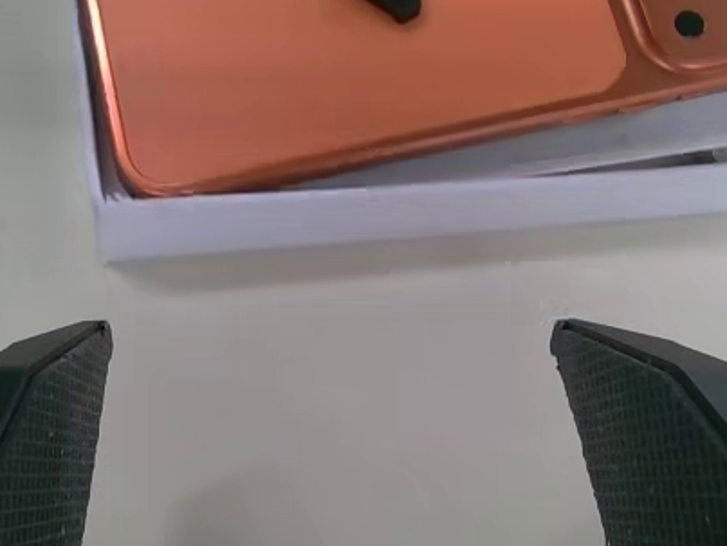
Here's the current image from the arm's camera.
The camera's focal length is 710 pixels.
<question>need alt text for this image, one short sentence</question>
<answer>Two ridged black gripper fingers near a glossy orange item in a white tray.</answer>
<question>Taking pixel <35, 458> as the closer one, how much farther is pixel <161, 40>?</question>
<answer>7.7 cm</answer>
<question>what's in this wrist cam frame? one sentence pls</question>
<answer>A shiny copper-orange, flat object with rounded corners sits in a shallow white box or tray on a pale surface, with two dark ridged gripper fingers at the lower edges.</answer>
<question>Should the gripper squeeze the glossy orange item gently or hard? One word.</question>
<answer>Gently</answer>
